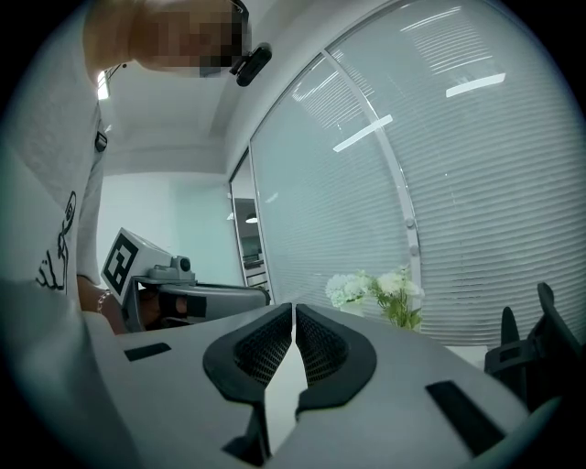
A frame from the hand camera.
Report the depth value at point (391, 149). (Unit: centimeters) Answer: 41.2
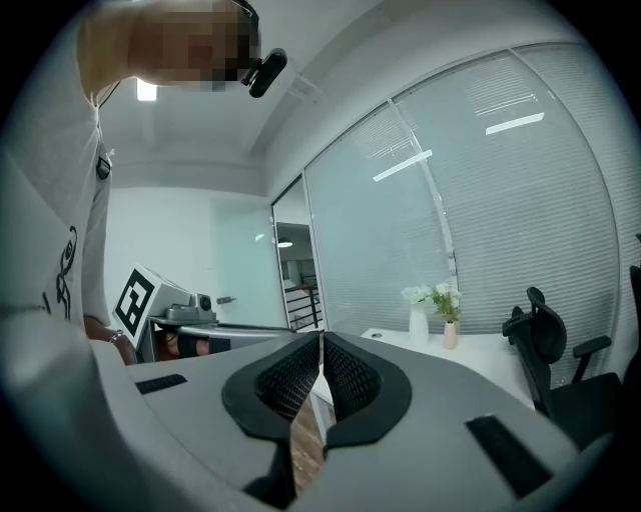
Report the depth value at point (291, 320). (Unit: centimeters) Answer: 225.3
